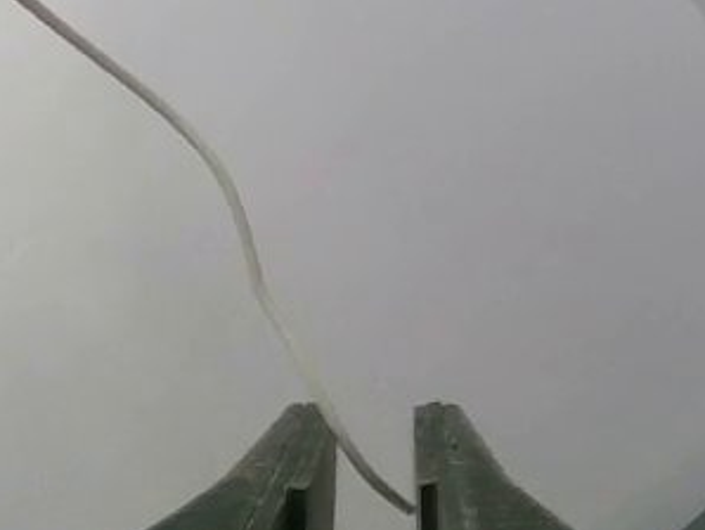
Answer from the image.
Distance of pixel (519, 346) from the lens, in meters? 0.76 meters
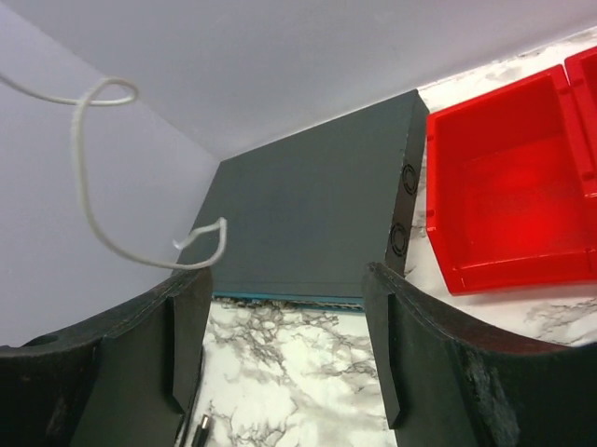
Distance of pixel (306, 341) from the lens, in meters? 0.44 meters
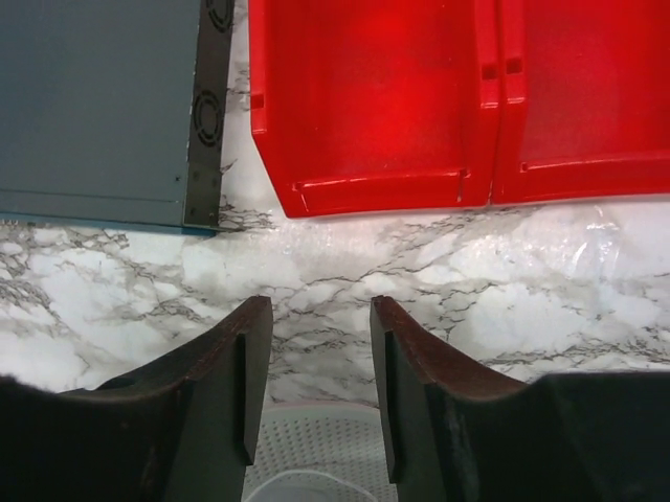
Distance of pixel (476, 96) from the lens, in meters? 0.19 meters
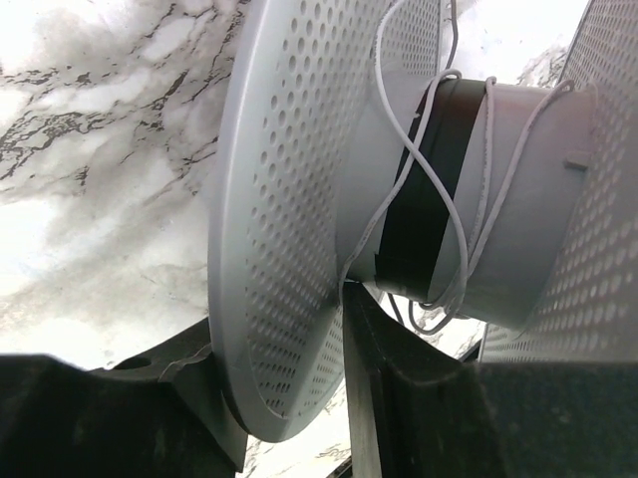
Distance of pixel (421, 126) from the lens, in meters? 0.12 meters
